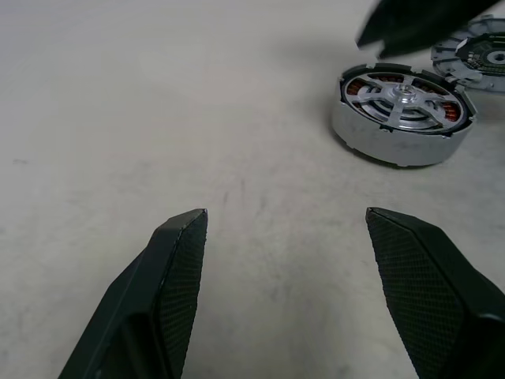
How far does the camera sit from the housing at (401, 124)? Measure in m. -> Around 0.200 m
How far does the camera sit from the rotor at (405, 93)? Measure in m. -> Around 0.213 m
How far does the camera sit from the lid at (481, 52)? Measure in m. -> Around 0.229 m
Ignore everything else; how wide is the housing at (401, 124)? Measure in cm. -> Around 8.9 cm
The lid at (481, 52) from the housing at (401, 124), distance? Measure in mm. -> Around 102 mm
